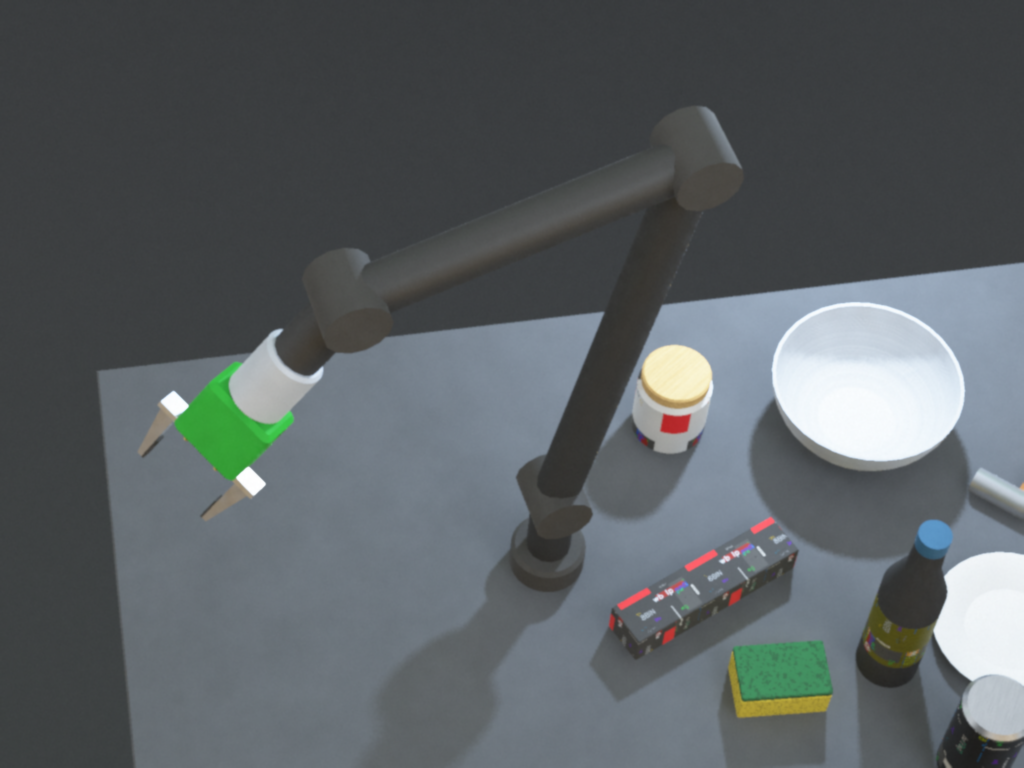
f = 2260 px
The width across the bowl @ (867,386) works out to 0.2 m.
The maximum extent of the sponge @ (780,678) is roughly 0.1 m.
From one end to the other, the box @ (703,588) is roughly 0.2 m.
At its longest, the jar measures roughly 0.1 m.
